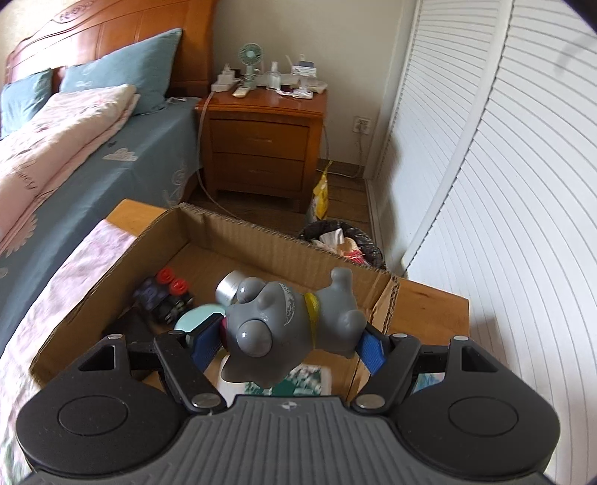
Question: Say which is nearer to the lens: pixel (86, 359) or the open cardboard box at pixel (239, 239).
Answer: Pixel (86, 359) is closer to the camera.

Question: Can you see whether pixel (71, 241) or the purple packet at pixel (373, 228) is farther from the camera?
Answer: No purple packet in view, so I can't say.

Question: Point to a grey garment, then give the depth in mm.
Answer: I can't spot any grey garment.

